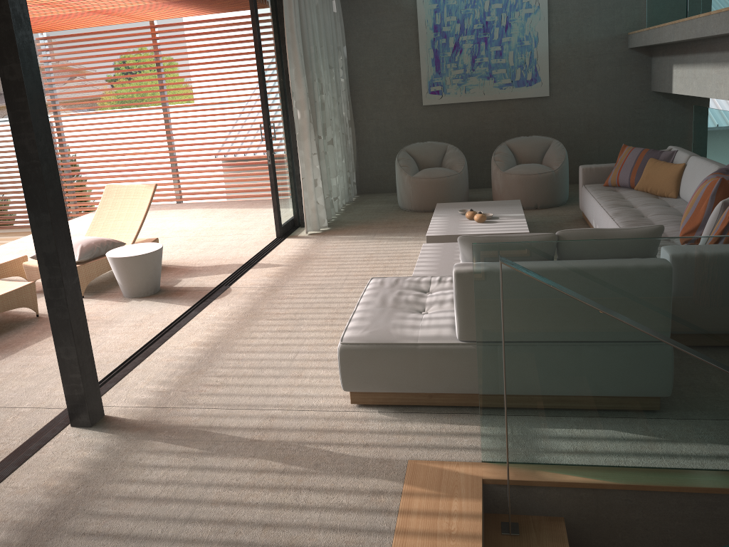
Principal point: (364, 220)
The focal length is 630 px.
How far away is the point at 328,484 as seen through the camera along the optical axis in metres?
2.66

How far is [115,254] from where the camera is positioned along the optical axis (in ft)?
17.6

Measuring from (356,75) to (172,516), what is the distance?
7.25 meters

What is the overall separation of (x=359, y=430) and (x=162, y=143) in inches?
600

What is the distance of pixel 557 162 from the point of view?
7.46 metres

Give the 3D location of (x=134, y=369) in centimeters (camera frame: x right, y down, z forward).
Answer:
(-144, 93, 395)

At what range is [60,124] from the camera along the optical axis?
33.2ft

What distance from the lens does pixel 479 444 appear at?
2855 mm

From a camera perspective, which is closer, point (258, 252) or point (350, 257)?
point (350, 257)

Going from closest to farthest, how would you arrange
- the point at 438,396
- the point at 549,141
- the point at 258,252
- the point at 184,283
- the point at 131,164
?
the point at 438,396 → the point at 184,283 → the point at 258,252 → the point at 549,141 → the point at 131,164

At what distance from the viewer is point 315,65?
7198 millimetres

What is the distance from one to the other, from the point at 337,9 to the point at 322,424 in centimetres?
676

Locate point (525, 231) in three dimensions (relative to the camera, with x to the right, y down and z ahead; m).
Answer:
(1.41, 0.09, 5.51)

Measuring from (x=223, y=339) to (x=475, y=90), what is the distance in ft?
18.7

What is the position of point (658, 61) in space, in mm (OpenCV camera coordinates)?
(3714, -2011, 7957)

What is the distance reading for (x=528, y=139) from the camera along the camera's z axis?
7914mm

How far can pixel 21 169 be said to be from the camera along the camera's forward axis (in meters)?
3.01

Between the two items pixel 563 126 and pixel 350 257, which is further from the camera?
pixel 563 126

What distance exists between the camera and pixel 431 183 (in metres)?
7.64

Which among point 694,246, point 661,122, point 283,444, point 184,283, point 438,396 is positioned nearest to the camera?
point 694,246

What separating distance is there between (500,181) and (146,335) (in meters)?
4.58

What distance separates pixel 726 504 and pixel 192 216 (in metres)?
7.57
